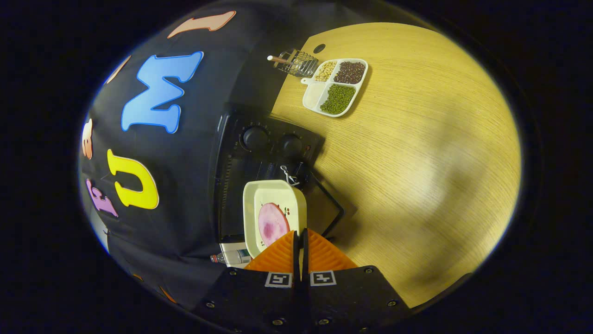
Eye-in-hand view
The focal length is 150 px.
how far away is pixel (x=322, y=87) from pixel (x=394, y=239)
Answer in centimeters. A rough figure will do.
Around 36 centimeters, point to point.
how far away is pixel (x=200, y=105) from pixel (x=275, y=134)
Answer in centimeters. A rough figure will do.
Around 37 centimeters, point to point.
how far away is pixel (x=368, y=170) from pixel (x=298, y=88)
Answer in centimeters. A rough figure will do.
Around 33 centimeters, point to point.
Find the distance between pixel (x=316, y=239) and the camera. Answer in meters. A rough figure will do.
I'd estimate 0.11 meters.
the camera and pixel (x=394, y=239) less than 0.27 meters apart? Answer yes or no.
yes
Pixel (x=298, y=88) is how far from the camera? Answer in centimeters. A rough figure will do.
38 centimeters or so.
